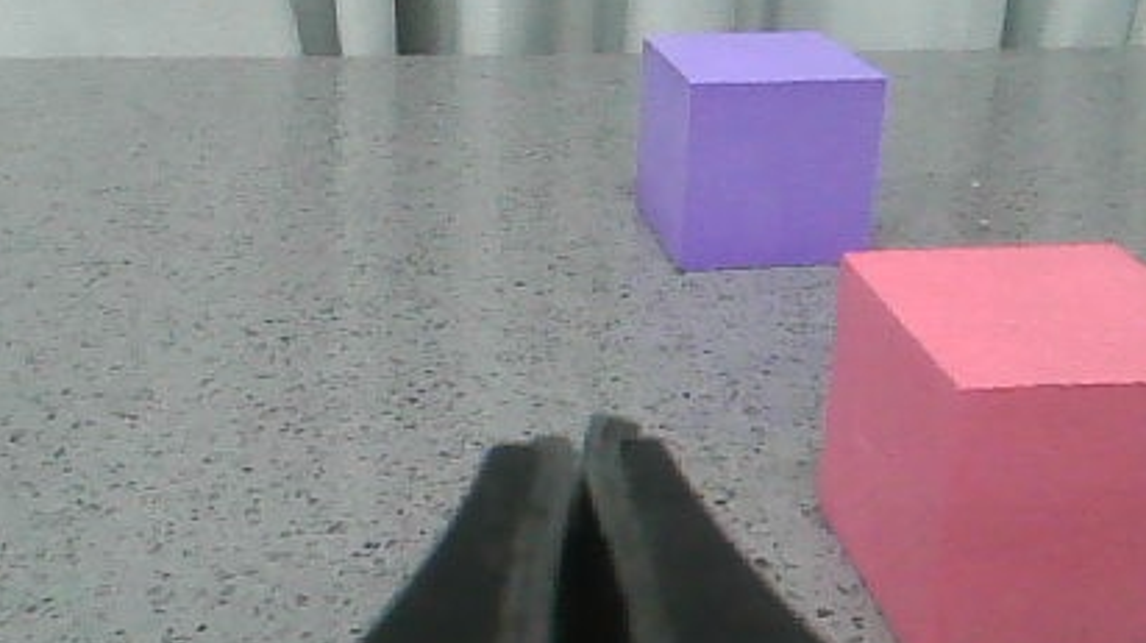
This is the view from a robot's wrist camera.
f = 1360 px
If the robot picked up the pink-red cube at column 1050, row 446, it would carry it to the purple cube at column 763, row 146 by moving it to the left in the frame.
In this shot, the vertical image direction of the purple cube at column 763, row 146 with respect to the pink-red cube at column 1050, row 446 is up.
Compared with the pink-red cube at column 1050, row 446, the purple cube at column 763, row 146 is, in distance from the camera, farther.
